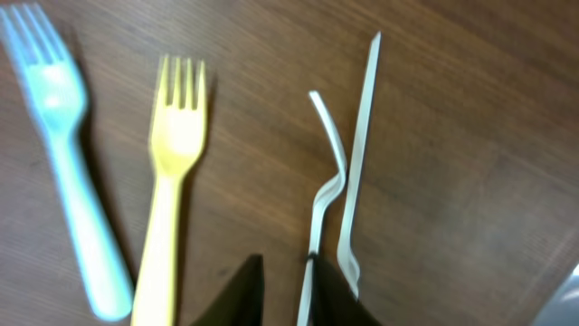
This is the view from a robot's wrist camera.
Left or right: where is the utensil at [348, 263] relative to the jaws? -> Right
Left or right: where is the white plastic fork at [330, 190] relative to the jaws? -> Right
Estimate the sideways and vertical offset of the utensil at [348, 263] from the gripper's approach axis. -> Right by 3.5 cm and down by 5.5 cm
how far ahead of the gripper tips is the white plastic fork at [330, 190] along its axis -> 6.8 cm
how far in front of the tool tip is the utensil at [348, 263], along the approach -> 5.7 cm
